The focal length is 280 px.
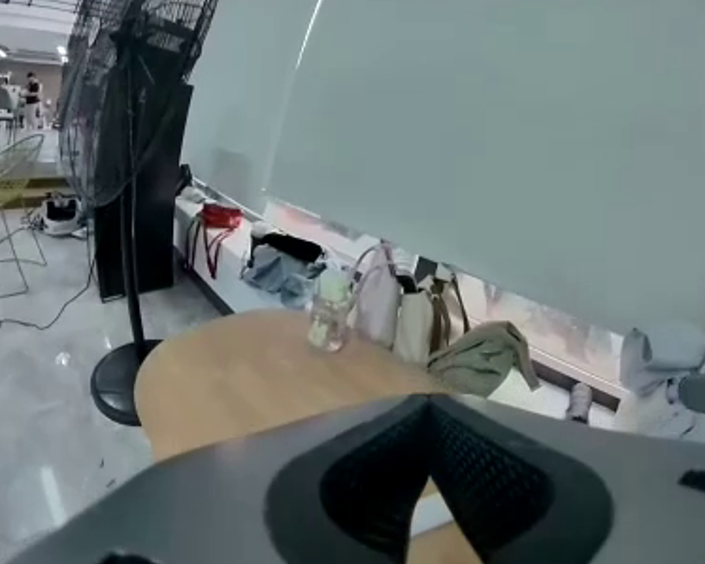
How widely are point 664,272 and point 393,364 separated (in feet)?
2.44

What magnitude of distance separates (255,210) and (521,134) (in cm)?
125.6

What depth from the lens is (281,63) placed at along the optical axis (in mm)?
1178

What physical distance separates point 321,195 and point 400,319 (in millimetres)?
645

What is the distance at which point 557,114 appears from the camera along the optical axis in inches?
21.24

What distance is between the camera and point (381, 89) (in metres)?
0.85

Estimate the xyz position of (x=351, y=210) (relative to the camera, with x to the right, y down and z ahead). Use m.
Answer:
(-0.008, -0.258, 1.020)

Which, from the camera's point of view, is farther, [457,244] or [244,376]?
[457,244]

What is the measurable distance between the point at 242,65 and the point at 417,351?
1809 millimetres

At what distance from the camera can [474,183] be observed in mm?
731

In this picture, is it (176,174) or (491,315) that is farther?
(176,174)

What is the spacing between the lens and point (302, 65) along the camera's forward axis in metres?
1.06

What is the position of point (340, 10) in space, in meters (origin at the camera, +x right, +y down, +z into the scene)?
(-0.118, -1.100, 0.896)

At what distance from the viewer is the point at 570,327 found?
833mm

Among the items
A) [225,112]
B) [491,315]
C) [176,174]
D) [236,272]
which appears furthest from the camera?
[225,112]

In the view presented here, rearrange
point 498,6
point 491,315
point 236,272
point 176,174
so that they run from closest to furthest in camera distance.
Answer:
point 498,6
point 491,315
point 236,272
point 176,174

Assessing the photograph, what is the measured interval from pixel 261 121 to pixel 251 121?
9.8cm

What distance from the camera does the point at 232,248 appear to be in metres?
1.24

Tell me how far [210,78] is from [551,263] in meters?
2.33

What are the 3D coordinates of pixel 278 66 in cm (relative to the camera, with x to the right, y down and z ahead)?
(-41.7, -102.9, 120.0)

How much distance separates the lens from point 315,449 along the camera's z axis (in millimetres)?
77

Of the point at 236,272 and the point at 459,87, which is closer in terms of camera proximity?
the point at 459,87

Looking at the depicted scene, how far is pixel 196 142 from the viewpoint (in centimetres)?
185.4
